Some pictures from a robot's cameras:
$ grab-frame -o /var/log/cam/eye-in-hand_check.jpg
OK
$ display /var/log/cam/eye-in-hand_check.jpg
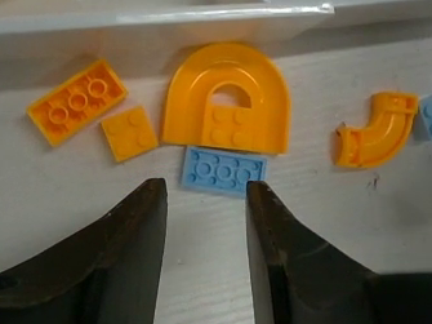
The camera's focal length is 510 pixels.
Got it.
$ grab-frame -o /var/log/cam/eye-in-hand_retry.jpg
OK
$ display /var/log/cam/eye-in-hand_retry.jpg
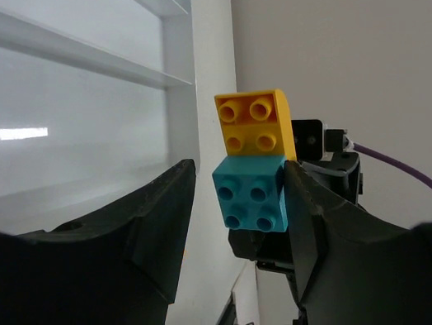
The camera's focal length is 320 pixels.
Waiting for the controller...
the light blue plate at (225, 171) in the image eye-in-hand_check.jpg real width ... 0.6 inches
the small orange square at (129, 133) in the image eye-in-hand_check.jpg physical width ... 0.6 inches
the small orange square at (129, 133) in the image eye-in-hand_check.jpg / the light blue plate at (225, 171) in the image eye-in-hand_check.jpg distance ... 1.6 inches
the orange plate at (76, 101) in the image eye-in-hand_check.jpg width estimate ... 0.7 inches
